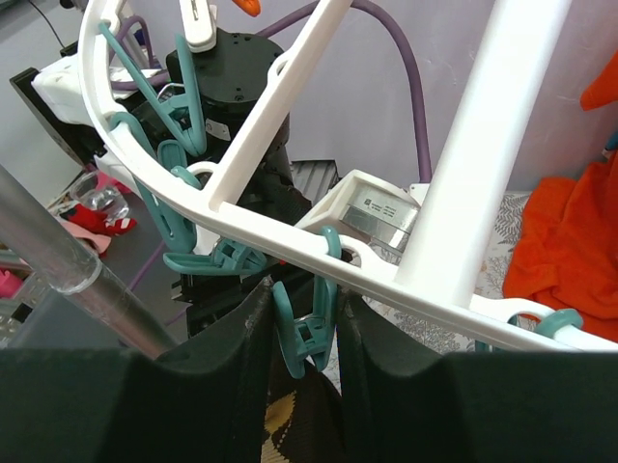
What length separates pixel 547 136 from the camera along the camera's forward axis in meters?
0.59

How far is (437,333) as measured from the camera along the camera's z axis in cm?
50.7

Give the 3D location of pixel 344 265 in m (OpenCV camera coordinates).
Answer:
(0.011, 0.009, 0.116)

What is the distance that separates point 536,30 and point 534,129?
0.55 meters

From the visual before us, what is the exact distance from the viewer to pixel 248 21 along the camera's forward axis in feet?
1.84

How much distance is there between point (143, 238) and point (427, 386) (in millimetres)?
808

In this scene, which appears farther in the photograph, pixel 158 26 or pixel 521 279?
pixel 158 26

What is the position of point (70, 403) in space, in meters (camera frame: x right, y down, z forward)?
(-0.020, 0.014, 0.031)

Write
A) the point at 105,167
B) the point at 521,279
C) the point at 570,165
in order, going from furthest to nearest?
1. the point at 570,165
2. the point at 521,279
3. the point at 105,167

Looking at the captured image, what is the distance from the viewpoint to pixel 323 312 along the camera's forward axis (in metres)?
0.14

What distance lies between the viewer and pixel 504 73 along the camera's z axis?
12.1 centimetres

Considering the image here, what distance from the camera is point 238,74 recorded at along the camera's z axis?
195 mm

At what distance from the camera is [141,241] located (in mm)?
763

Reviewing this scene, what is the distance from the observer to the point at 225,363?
67 millimetres

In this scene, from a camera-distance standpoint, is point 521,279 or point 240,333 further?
point 521,279

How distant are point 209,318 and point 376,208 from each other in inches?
4.78

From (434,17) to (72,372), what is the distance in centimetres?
59.5

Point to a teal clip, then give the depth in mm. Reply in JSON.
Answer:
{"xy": [314, 329], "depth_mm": 144}
